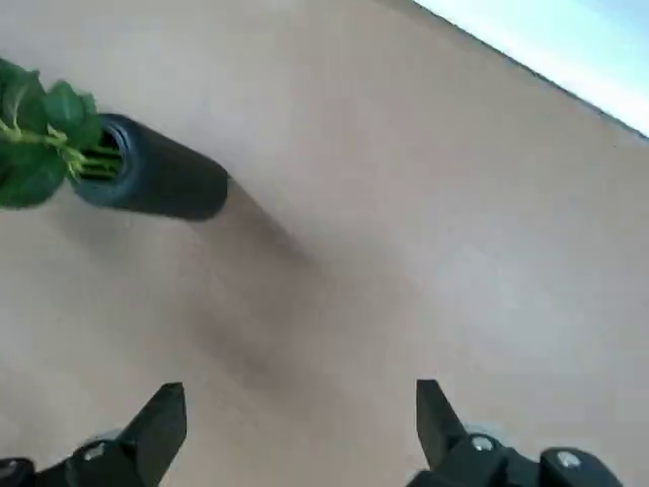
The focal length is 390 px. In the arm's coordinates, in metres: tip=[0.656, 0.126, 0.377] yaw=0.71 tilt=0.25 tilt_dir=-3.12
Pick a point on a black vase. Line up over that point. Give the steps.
Black vase: at (165, 178)
Going straight down, the gripper lands at: (374, 298)
Offset right in the picture: about -0.202 m
Offset up in the picture: about 0.137 m
Picture right, in the arm's axes = (cos(yaw), sin(yaw)) = (cos(0.71), sin(0.71)) = (0.758, 0.652)
Picture up, in the arm's axes = (-sin(yaw), cos(yaw)) = (-0.652, 0.758)
Move = offset right * picture right + offset up * picture up = -0.202 * (0.758, 0.652) + 0.137 * (-0.652, 0.758) = (-0.242, -0.028) m
Target = tip + move = (0.656, 0.126) + (-0.242, -0.028) = (0.414, 0.098) m
Distance to move = sqrt((-0.242)^2 + (-0.028)^2) = 0.244 m
Lined up before the move (within 0.02 m)? 0.244 >= 0.02, so no
